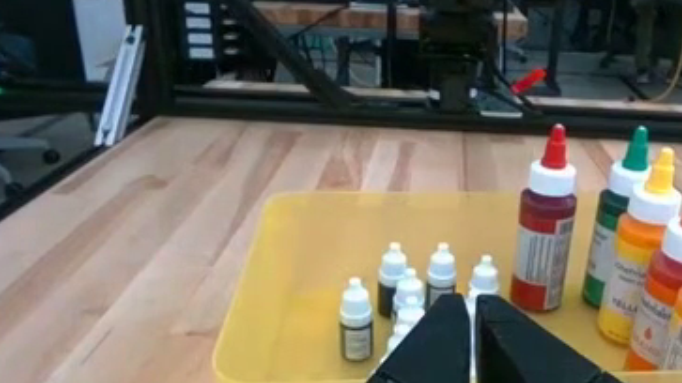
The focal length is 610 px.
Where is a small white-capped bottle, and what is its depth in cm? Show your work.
Position in the image: (357, 308)
Endpoints: (356, 278), (356, 361)
Apparent size = 361 - 278 = 83 px
Real size: about 4.9 cm
Distance = focal length * real size / apparent size = 610 * 4.9 / 83 = 36.0 cm
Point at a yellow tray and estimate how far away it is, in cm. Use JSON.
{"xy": [327, 229], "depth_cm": 39.9}
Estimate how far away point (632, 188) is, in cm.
36.3
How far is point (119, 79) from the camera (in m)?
0.679
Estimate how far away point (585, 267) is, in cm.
41.0
